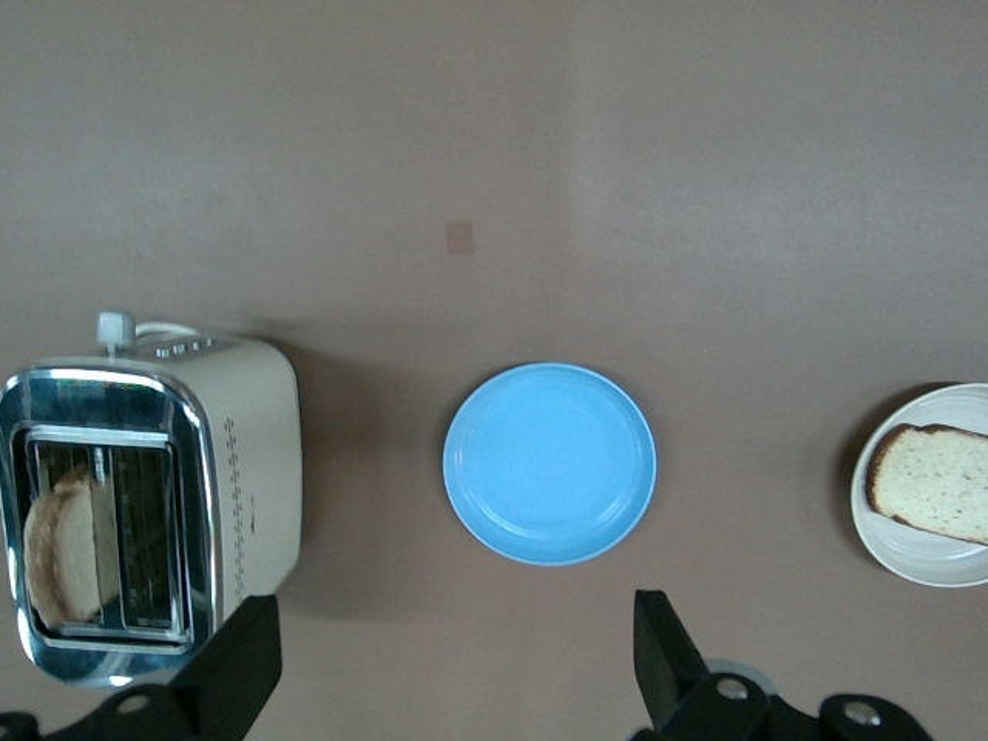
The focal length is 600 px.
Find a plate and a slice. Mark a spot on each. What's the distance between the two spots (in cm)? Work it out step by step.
Plate: pixel (550, 459), depth: about 57.4 cm
Slice: pixel (928, 471), depth: about 55.2 cm
Offset across the image: about 35.1 cm
Depth offset = 57.4 - 55.2 = 2.2 cm
Total distance = sqrt(offset across the image^2 + depth offset^2) = sqrt(35.1^2 + 2.2^2) = 35.2 cm
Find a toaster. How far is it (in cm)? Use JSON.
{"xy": [170, 425], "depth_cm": 40.0}
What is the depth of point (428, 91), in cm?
52.6
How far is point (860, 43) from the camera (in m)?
0.504
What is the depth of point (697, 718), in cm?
9.6
